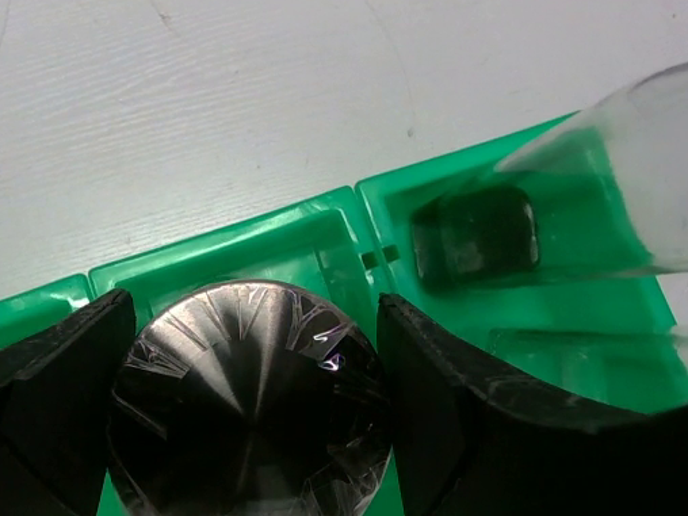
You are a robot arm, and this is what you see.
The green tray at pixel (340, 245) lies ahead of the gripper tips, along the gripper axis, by 0.073 m.
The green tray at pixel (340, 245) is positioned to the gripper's right.
